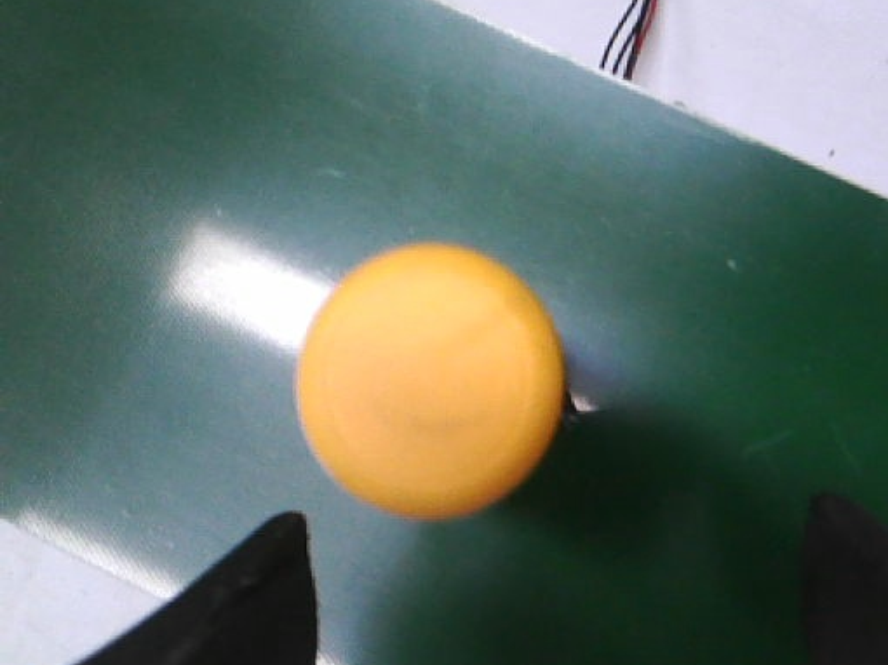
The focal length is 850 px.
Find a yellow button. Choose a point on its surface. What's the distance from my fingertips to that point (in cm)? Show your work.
Where the fingertips would meet: pixel (568, 569), depth ≈ 11.7 cm
Yellow button: pixel (430, 378), depth ≈ 10.5 cm
Ahead = object depth − fingertip depth = 10.5 − 11.7 = -1.2 cm
Right of the fingertips ≈ -1.7 cm
Down from the fingertips ≈ -2.7 cm
Straight-line distance = √(ahead² + right² + down²) = √((-1.2)² + (-1.7)² + (-2.7)²) = 3.4 cm
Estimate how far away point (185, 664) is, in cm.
7.9
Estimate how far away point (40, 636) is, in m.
0.249
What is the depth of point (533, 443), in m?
0.106
